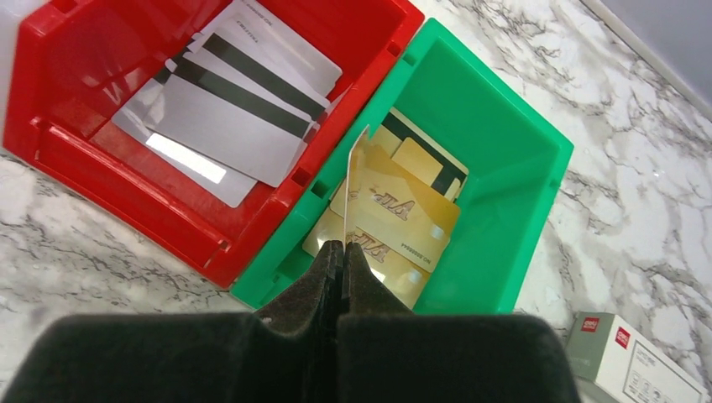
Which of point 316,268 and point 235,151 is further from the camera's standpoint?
point 235,151

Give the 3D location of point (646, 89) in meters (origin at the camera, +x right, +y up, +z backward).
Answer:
(0.323, 0.128, -0.403)

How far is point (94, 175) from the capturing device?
0.165m

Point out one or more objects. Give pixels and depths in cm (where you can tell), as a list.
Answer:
- red bin (75, 75): 16.2 cm
- green bin (512, 159): 24.6 cm
- card (353, 180)

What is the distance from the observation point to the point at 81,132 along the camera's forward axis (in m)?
0.187

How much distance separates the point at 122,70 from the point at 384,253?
0.593ft

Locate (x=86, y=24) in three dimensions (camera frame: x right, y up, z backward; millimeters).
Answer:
(-113, 74, -150)

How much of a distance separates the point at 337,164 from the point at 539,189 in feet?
0.411

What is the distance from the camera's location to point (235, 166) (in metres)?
0.221

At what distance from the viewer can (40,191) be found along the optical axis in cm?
19.0

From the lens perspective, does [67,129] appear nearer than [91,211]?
Yes

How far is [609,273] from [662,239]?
0.090 m

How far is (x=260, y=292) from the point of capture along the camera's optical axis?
0.585 ft

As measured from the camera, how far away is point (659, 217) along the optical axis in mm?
365

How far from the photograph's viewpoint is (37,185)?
0.190 meters

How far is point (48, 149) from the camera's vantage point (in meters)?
0.162

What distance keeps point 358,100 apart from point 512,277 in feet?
0.398

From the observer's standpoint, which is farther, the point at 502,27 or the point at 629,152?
the point at 629,152
